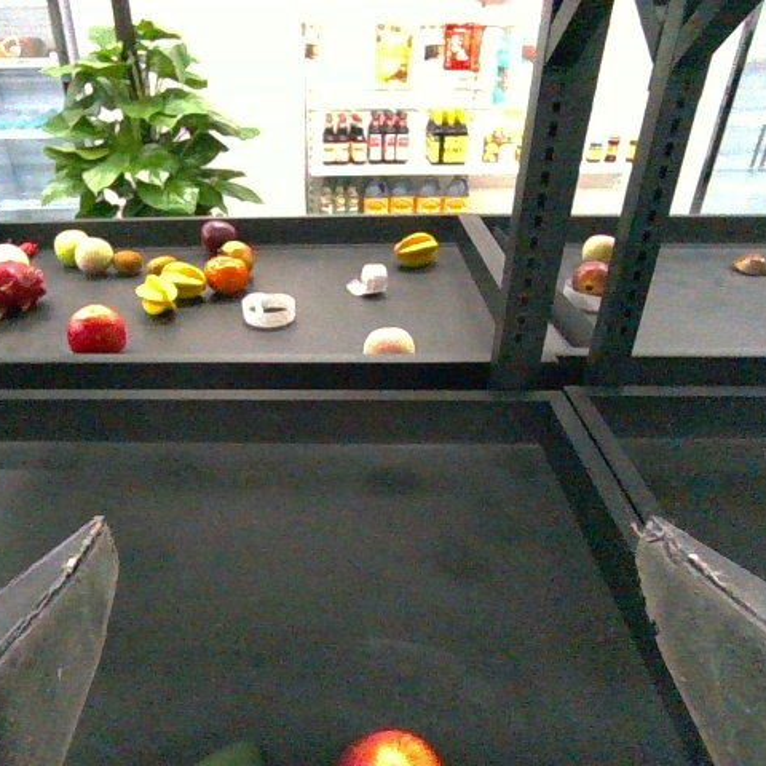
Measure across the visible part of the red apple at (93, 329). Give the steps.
Real size: about 9.8 cm
Endpoints: (67, 329), (125, 329)
Apparent size = 125 - 67 = 58 px
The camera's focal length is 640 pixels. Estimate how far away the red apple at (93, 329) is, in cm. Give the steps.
Distance = focal length * real size / apparent size = 640 * 9.8 / 58 = 108.1 cm
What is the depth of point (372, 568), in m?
0.695
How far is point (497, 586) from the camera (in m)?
0.673
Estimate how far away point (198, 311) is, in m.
1.320
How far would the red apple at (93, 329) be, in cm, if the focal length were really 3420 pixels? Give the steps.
Distance = focal length * real size / apparent size = 3420 * 9.8 / 58 = 577.9 cm
